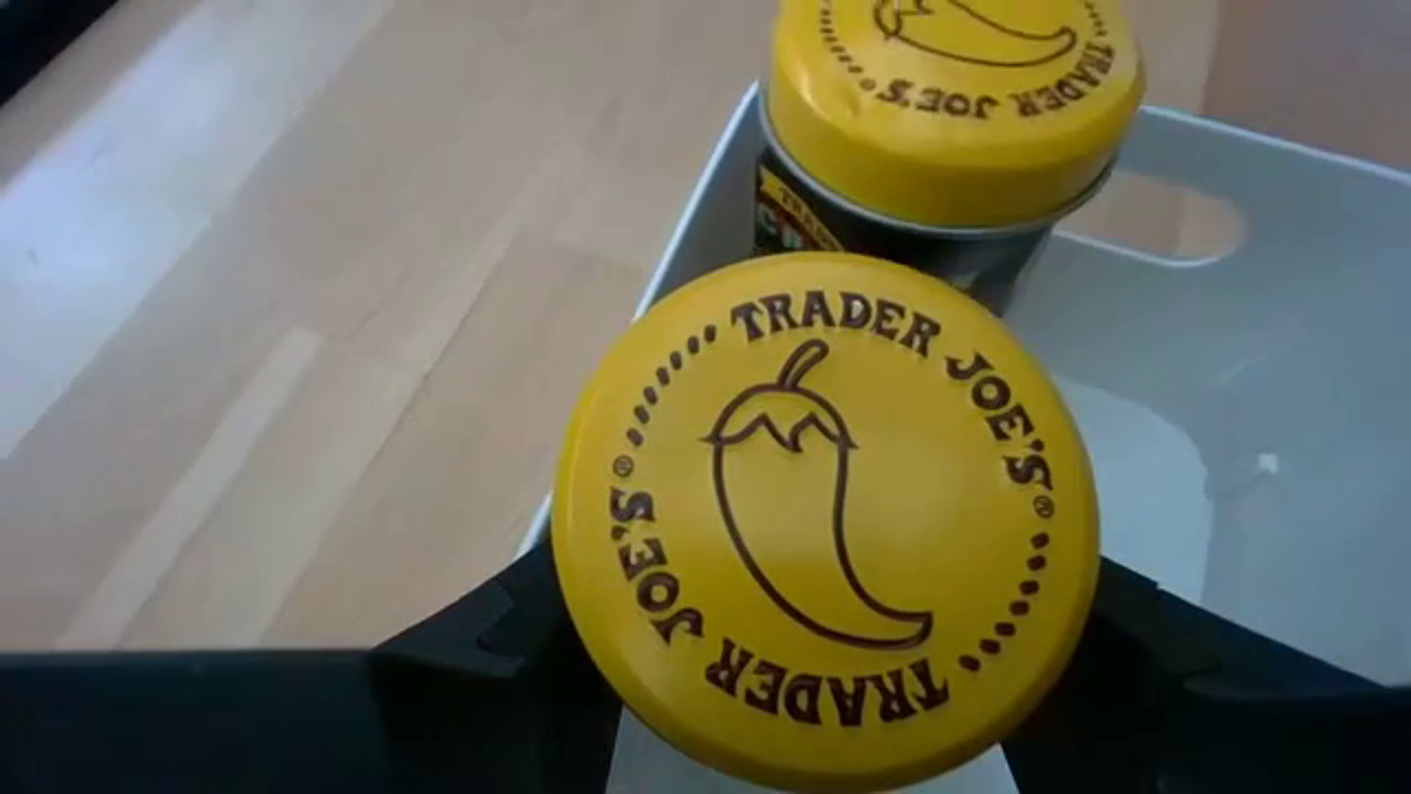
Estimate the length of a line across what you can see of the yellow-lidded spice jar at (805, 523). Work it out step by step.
Real size ≈ 4.7 cm
Edges: (552, 523), (1096, 523)
Apparent size = 1096 − 552 = 544 px
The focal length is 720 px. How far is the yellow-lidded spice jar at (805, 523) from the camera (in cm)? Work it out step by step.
Distance from the camera = focal length × real size / apparent size = 720 × 4.7 / 544 = 6.2 cm
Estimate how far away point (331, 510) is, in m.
0.184
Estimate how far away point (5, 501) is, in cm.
18.6
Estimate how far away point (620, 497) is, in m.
0.062
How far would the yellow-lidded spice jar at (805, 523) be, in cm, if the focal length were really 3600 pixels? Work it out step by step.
Distance from the camera = focal length × real size / apparent size = 3600 × 4.7 / 544 = 31.1 cm
